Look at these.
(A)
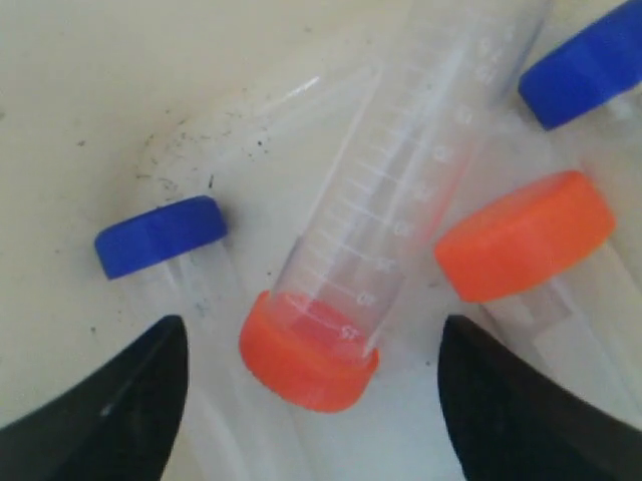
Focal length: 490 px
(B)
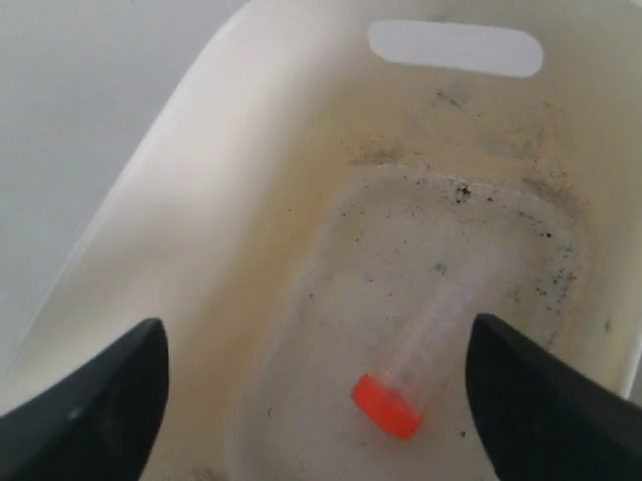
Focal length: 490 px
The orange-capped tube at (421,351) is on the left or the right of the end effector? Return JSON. {"estimate": "right"}
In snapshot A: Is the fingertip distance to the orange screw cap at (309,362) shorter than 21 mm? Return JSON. {"estimate": true}
